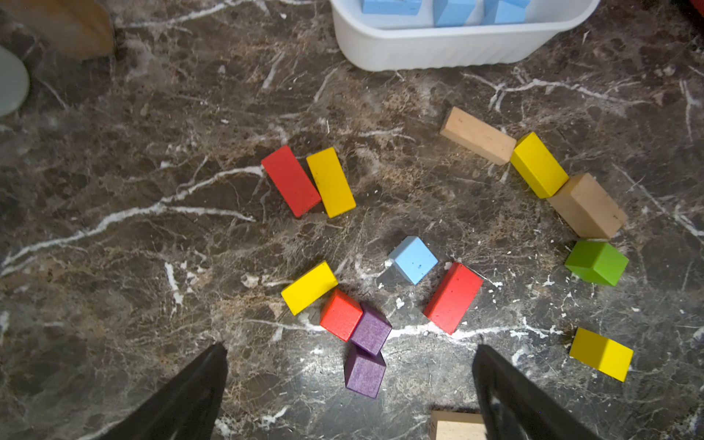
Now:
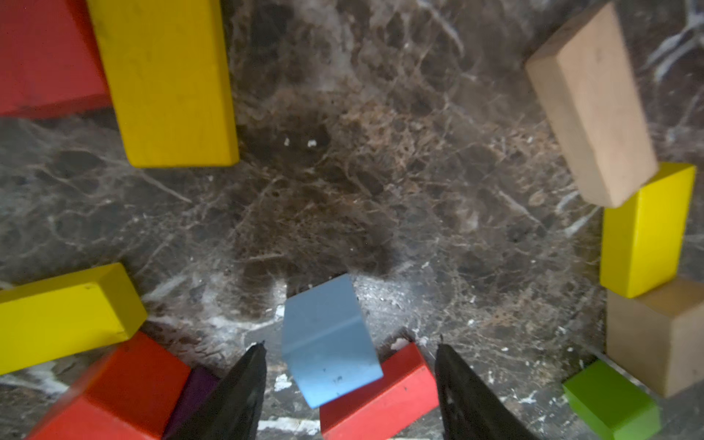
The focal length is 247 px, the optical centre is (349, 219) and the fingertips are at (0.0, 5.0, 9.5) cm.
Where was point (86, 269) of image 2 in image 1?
[315, 265]
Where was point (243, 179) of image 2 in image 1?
[357, 213]
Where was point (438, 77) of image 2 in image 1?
[410, 151]
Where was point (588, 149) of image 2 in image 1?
[479, 147]
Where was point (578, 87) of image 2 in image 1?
[459, 131]
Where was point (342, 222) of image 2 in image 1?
[397, 215]
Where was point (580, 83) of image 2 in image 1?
[459, 130]
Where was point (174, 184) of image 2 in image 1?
[336, 223]
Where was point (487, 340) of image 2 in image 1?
[495, 250]
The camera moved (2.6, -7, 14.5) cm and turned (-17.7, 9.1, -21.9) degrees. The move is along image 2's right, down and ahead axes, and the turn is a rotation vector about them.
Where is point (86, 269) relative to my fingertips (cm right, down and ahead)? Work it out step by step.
Same point in image 1: (315, 265)
Lens distortion: small
Corrected for the turn = (315, 265) rotated by (17.7, -9.1, 21.9) degrees = (274, 166)
Shift in x = 274 - 86 = 188 px
Pixels from centre = 274 - 349 = -75 px
Depth = (focal length * move right - pixels from centre * move ahead) / shift = (247 * 2.6 - (-75) * 14.5) / 188 = (642.2 - (-1087.5)) / 188 = 1729.7 / 188 = 9.2 cm
Right of the camera = (x - centre x) * depth / focal length = (86 - 349) * 9.2 / 247 = -9.8 cm
Down from the camera = (y - centre y) * depth / focal length = (269 - 219) * 9.2 / 247 = 1.9 cm
Offset = (right, down, depth) - fingertips = (-9.8, 1.9, 9.2) - (0.0, 5.0, 9.5) = (-9.8, -3.1, -0.3) cm
Would closing now pinch that exact spot? no
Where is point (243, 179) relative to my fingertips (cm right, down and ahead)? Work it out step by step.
Same point in image 1: (357, 213)
Lens distortion: small
Corrected for the turn = (357, 213) rotated by (17.7, -9.1, 21.9) degrees = (335, 131)
Shift in x = 335 - 243 = 92 px
Pixels from centre = 335 - 349 = -14 px
Depth = (focal length * move right - pixels from centre * move ahead) / shift = (247 * 2.6 - (-14) * 14.5) / 92 = (642.2 - (-203)) / 92 = 845.2 / 92 = 9.2 cm
Right of the camera = (x - centre x) * depth / focal length = (243 - 349) * 9.2 / 247 = -3.9 cm
Down from the camera = (y - centre y) * depth / focal length = (179 - 219) * 9.2 / 247 = -1.5 cm
Offset = (right, down, depth) - fingertips = (-3.9, -1.5, 9.2) - (0.0, 5.0, 9.5) = (-3.9, -6.5, -0.3) cm
Would closing now pinch that exact spot? no
